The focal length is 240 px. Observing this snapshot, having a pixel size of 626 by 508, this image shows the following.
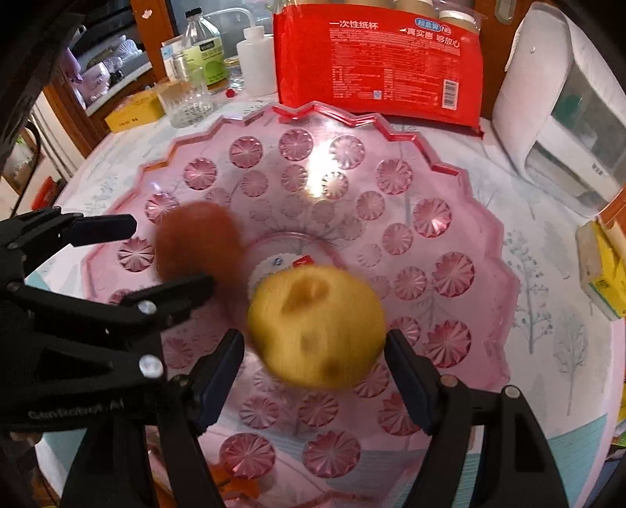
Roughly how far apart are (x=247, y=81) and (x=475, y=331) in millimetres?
438

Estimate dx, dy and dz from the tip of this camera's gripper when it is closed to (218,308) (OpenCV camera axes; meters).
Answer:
(-0.070, -0.008, 0.034)

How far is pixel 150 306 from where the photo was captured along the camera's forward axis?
6.9 centimetres

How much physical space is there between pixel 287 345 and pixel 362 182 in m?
0.14

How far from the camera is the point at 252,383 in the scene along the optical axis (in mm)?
135

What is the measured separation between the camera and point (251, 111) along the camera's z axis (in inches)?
11.45

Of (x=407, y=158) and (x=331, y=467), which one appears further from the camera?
(x=407, y=158)

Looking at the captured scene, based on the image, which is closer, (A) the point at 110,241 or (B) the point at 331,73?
(A) the point at 110,241

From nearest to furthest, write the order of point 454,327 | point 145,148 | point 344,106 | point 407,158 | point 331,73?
point 454,327, point 407,158, point 331,73, point 344,106, point 145,148

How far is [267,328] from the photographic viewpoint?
0.325ft

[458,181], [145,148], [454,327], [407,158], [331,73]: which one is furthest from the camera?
[145,148]

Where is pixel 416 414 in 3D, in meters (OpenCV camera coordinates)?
(0.035, 0.050, 0.066)

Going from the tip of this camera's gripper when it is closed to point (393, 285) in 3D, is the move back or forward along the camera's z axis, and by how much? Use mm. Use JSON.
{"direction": "forward", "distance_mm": 28}

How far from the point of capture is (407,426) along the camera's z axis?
0.09m

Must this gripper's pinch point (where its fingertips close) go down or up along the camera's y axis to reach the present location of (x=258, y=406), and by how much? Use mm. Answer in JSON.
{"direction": "down", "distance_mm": 44}

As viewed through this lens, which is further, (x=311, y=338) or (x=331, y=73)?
(x=331, y=73)

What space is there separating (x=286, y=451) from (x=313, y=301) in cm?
7.9

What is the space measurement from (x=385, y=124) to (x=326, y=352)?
167 millimetres

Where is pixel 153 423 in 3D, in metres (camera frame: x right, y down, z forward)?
(-0.053, 0.051, 0.053)

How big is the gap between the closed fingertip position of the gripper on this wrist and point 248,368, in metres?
0.06

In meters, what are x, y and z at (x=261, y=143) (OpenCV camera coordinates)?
(-0.045, -0.108, 0.182)

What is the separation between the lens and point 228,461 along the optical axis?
83 mm

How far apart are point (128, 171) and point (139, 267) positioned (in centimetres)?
23.9

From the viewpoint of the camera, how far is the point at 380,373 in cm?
12.4

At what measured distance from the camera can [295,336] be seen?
92 mm

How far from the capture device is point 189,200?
6.79 inches

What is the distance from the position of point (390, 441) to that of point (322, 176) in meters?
0.19
